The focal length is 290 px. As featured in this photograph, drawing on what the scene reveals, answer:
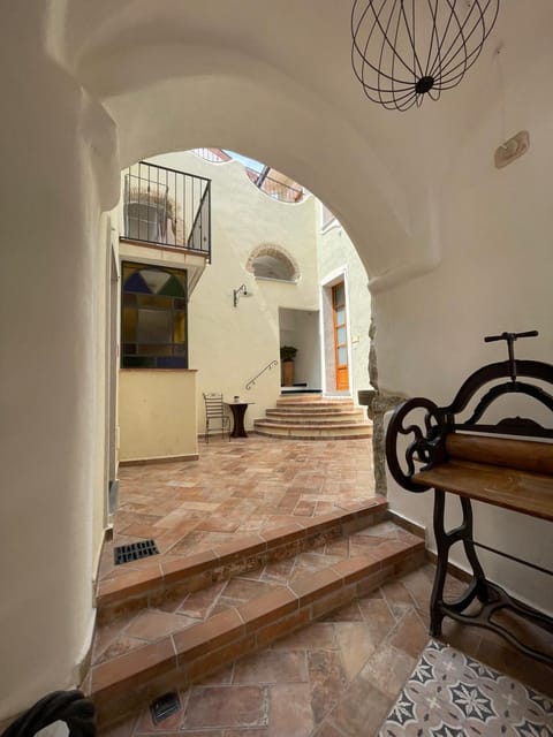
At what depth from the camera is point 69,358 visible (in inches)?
37.4

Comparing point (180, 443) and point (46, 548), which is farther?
point (180, 443)

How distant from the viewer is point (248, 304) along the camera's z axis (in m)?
6.94

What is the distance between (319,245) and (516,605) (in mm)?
7778

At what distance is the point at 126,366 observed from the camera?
16.0 feet

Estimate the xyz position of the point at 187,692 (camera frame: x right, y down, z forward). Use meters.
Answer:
(-0.34, 1.24, 1.12)

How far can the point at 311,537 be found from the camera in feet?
6.10

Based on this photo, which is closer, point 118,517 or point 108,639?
point 108,639

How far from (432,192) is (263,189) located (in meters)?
7.07

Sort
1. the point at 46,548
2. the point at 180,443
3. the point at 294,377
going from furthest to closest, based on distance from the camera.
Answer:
the point at 294,377, the point at 180,443, the point at 46,548

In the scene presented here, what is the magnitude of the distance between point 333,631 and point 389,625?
0.93 feet

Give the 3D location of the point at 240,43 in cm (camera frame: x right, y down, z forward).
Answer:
(-16, -146, 131)

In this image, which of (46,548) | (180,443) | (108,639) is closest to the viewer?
(46,548)

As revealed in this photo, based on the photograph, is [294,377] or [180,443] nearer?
[180,443]

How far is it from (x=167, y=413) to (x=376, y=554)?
121 inches

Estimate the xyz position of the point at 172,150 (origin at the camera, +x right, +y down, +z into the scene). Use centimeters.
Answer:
(-60, -126, 169)

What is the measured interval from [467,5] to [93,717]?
3.03 meters

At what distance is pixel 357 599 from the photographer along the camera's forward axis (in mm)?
1597

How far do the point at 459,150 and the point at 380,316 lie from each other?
1091mm

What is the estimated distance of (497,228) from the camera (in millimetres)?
1574

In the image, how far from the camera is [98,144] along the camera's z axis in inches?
44.0

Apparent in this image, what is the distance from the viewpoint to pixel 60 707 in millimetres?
813

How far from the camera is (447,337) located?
71.4 inches
